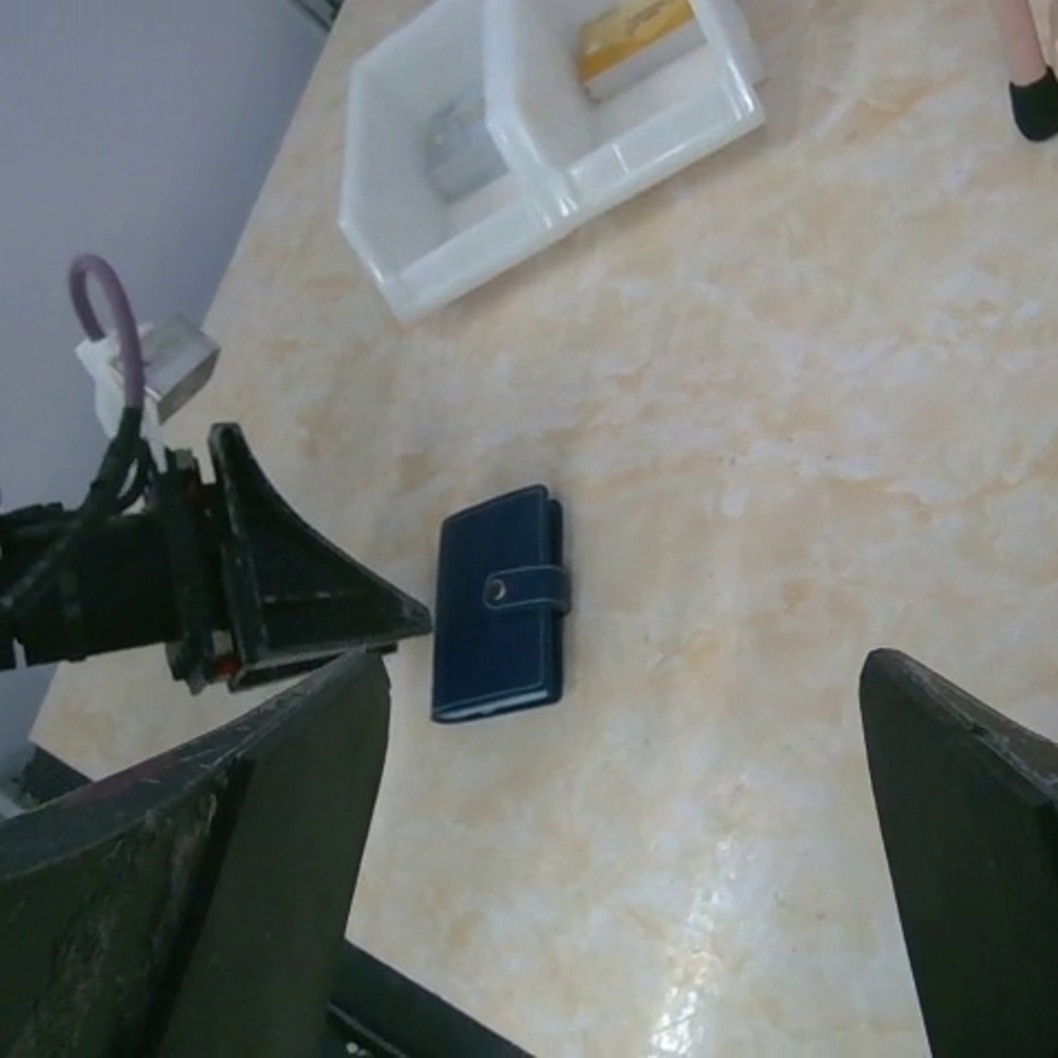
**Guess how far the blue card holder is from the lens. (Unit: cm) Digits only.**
45.1

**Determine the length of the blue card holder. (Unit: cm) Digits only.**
10.8

